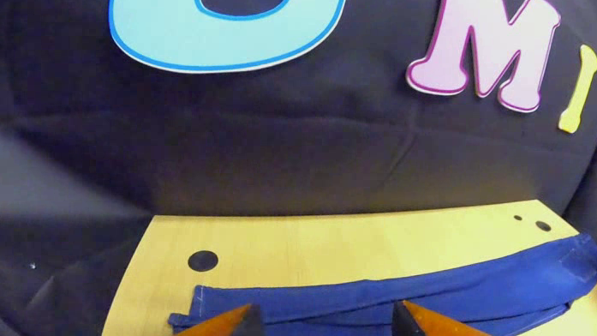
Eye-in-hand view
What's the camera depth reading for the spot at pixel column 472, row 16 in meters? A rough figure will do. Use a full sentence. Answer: From the lens, the spot at pixel column 472, row 16 is about 0.25m away.
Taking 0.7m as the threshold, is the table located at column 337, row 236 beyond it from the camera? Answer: no
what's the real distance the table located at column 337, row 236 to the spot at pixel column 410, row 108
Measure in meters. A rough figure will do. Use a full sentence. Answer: A straight line from the table located at column 337, row 236 to the spot at pixel column 410, row 108 would be 0.26m long.
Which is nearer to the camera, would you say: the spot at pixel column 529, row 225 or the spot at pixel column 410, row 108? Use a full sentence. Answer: In the comparison between the spot at pixel column 529, row 225 and the spot at pixel column 410, row 108, the closer to the camera is the spot at pixel column 410, row 108.
